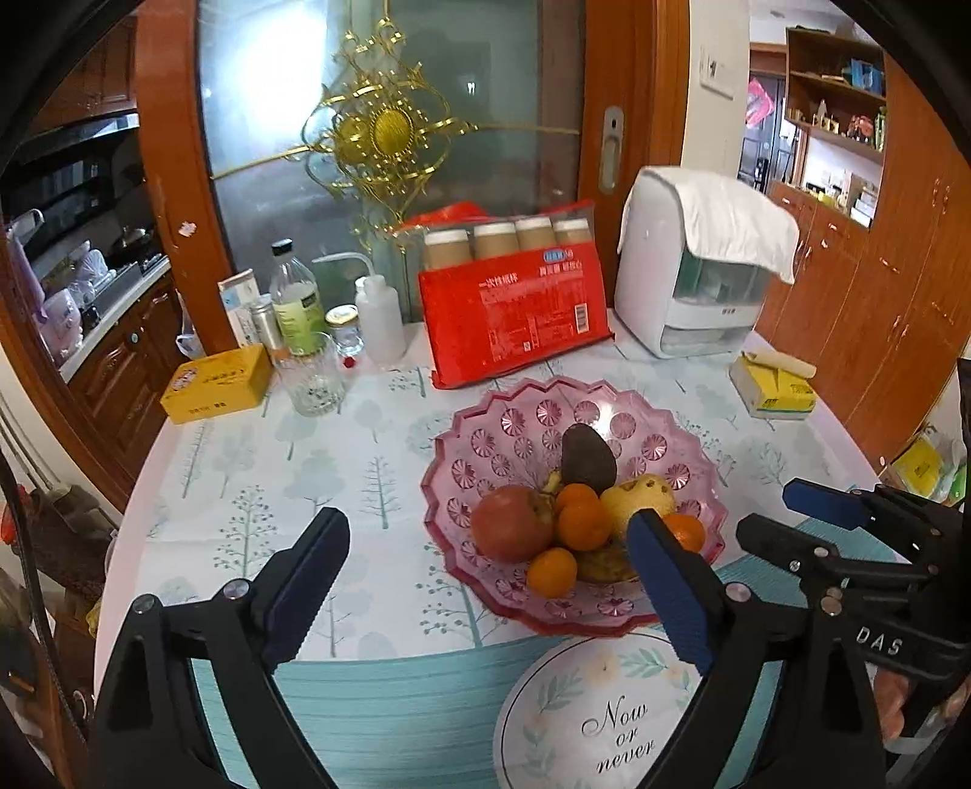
1. Sorting objects by depth in ascending order, with depth measured from the camera, which comes first, the red snack package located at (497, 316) or the red fruit located at (514, 519)?
the red fruit
2. Would lifting the yellow box located at (227, 382) straight up in the picture leave it on the right side of the image?
no
3. A time-of-flight sensor at the camera times light round trips. Which gives the shorter round trip: the red snack package or the red fruit located at (514, 519)?
the red fruit
4. A person stands in front of the camera, facing it. Which of their hands, right or left, is nearer to the yellow box located at (227, 382)?
right
5. If a camera held a short fixed distance away must tile images to capture a whole object, which of the red snack package or the red fruit located at (514, 519) would need more tiles?
the red snack package
